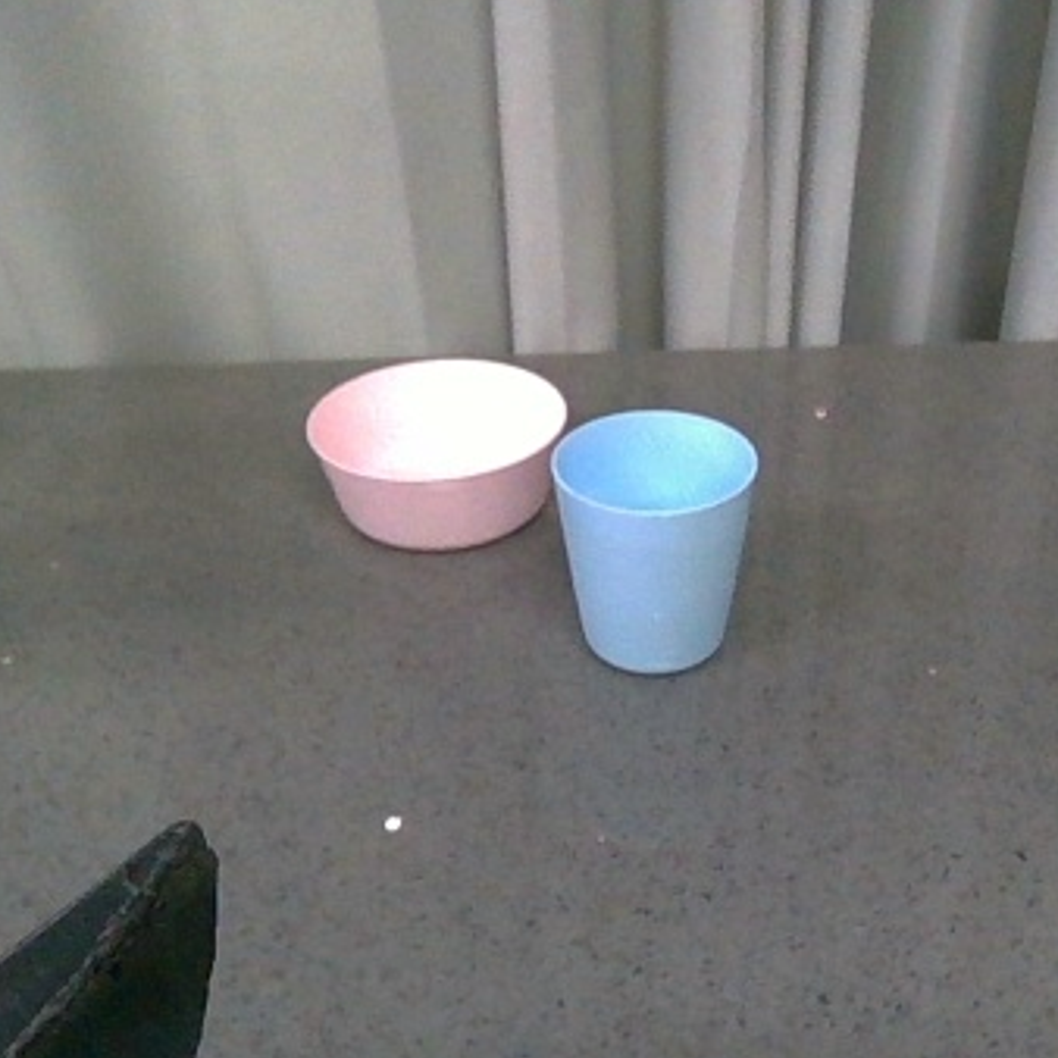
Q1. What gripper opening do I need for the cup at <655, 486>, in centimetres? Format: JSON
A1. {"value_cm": 6.5}

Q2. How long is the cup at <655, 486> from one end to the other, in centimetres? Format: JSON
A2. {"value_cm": 10.4}

